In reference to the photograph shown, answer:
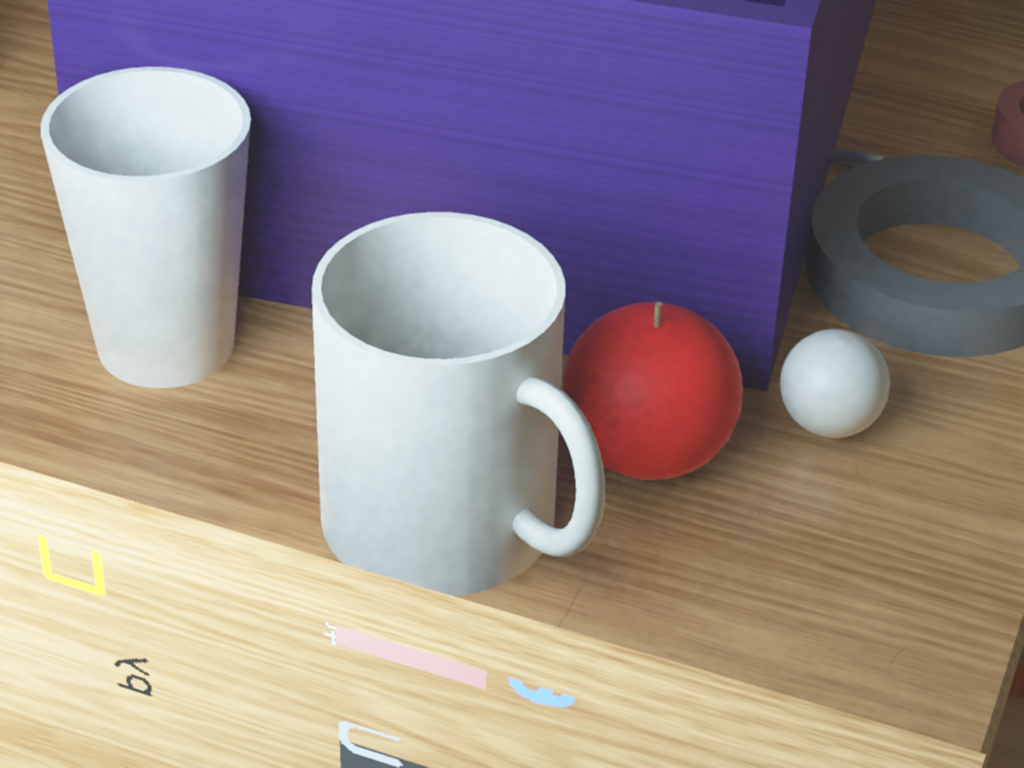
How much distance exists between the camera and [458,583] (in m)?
0.845

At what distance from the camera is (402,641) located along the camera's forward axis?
1.825ft

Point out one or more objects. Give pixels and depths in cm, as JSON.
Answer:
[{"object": "mug", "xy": [446, 429], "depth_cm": 79.7}, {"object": "cup", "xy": [156, 225], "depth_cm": 87.4}]

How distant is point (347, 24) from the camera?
88.6cm

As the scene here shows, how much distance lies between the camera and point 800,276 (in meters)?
1.005

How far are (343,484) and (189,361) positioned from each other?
127 mm

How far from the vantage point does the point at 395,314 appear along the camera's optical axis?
0.868 metres

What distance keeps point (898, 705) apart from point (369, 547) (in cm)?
19.7

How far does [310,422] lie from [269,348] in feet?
0.166

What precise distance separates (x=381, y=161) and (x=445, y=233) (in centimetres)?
8.5

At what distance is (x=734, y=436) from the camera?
0.922 m

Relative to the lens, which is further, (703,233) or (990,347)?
(990,347)

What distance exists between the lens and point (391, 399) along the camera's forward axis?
792 mm

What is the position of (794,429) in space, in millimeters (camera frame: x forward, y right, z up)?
(926, 113, -18)

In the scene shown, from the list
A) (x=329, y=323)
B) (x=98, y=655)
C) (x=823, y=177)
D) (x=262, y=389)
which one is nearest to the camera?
(x=98, y=655)

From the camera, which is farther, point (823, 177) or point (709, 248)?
point (823, 177)

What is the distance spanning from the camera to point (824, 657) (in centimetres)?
82.9

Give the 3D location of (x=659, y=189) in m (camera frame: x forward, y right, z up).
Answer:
(0.896, 0.057, 0.075)
